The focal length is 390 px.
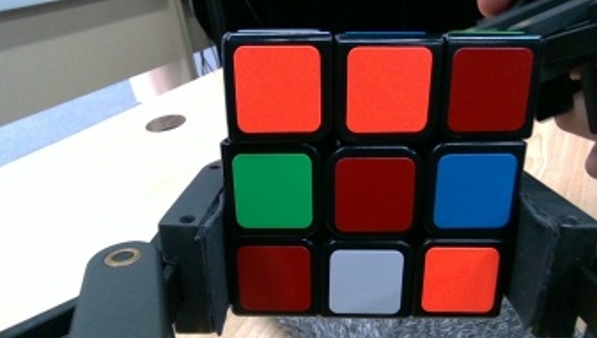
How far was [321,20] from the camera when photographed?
4.722 ft

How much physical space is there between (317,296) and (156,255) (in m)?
0.037

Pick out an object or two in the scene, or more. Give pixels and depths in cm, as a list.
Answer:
- cube (379, 181): 8.1 cm

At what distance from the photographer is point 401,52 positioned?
0.074 metres

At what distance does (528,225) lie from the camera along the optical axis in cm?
7.6

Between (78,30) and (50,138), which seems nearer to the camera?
(78,30)

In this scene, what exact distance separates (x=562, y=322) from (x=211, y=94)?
0.525m

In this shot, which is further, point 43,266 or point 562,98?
point 43,266

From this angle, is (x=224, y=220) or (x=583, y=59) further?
(x=583, y=59)

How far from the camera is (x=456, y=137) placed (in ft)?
0.255

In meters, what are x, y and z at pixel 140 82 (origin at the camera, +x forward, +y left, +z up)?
(2.106, 0.839, 0.463)

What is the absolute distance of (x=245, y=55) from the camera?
76mm

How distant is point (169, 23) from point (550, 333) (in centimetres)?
196.2

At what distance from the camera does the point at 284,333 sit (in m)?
0.219

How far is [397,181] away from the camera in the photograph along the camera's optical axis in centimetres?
8.0

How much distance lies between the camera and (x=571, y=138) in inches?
14.21

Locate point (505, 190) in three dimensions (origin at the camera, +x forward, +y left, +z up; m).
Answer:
(0.079, -0.044, -0.004)

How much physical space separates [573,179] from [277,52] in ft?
1.090
